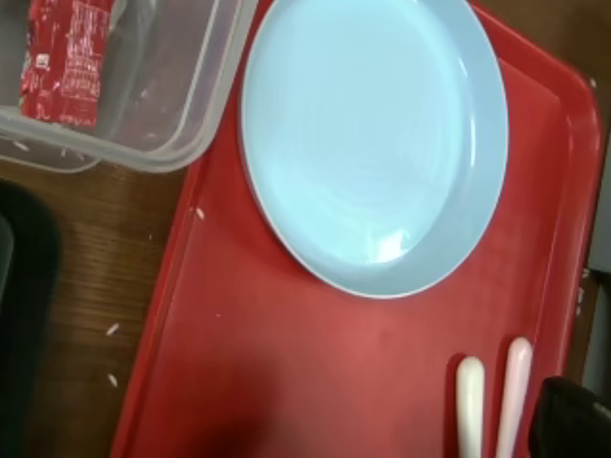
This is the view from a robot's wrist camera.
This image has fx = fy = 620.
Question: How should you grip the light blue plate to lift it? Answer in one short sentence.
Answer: Pinch it gently but firmly by the rim and keep it level.

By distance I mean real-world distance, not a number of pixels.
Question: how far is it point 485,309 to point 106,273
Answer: Point 485,309 and point 106,273 sit about 249 mm from each other.

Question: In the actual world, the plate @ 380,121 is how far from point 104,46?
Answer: Going straight from the plate @ 380,121 to point 104,46 covers 167 mm.

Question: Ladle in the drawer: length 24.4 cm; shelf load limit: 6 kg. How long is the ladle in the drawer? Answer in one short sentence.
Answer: The ladle in the drawer is 24.4 cm long.

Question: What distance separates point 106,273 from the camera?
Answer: Point 106,273 lies at roughly 270 mm from the camera.

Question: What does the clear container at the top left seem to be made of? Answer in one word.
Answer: Plastic

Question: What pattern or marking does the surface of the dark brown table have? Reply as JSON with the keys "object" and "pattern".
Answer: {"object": "table", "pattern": "wood grain"}

